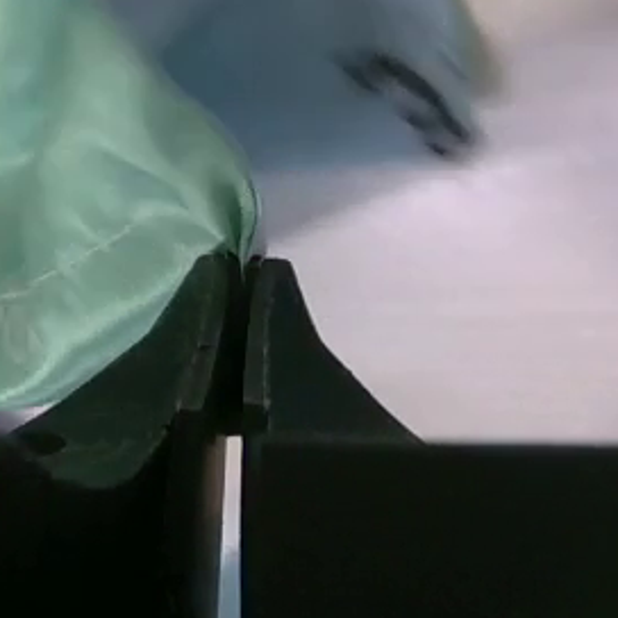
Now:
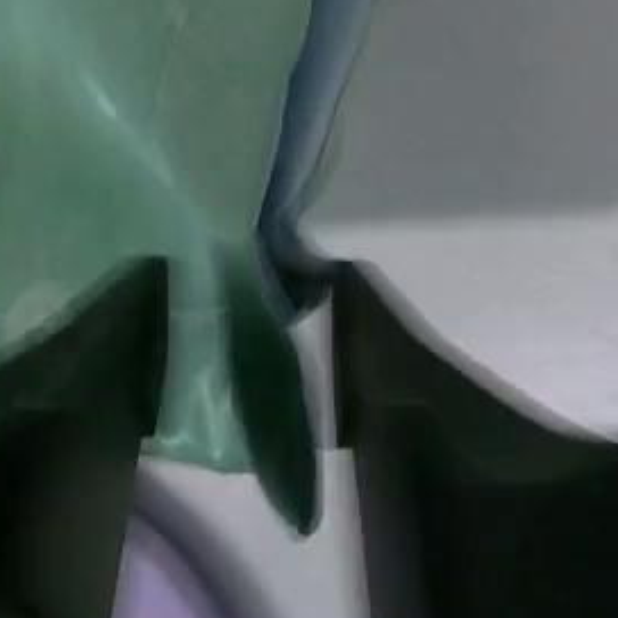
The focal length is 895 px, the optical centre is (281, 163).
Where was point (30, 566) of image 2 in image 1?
on the gripper
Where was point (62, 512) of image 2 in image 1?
on the gripper
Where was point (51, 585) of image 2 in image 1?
on the gripper
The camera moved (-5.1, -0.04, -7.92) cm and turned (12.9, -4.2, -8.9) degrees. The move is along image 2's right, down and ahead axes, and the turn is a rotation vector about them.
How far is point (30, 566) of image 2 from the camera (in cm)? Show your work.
In image 1: it moves with the camera, so can't triangulate
Depth by eye ≈ 7.8 cm
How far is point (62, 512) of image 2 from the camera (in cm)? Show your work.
In image 1: it moves with the camera, so can't triangulate
Depth by eye ≈ 8.8 cm
